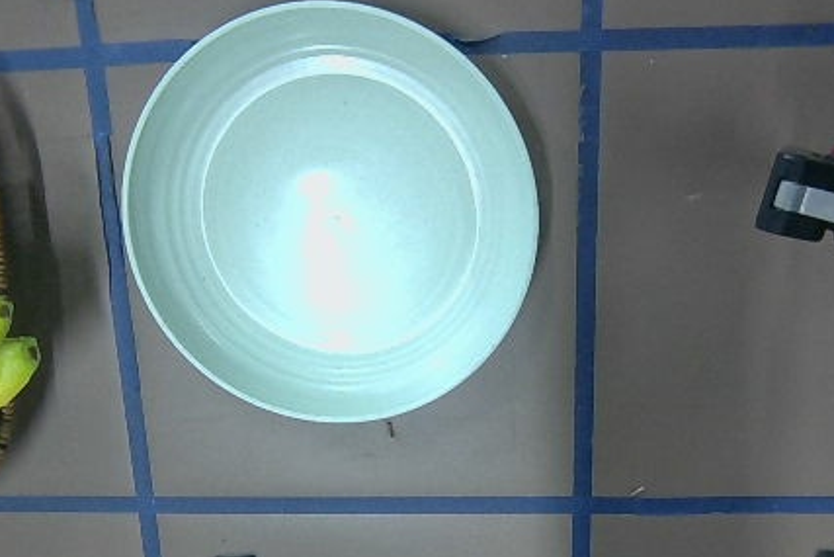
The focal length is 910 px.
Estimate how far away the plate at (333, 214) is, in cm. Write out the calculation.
Real size: about 19.7 cm
Edge pixels: (179, 60), (482, 363)
Apparent size = sqrt((482 - 179)^2 + (363 - 60)^2) = 429 px
Distance = focal length * real size / apparent size = 910 * 19.7 / 429 = 41.8 cm
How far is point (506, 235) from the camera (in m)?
0.44
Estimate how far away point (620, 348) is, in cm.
46.5
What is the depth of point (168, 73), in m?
0.41
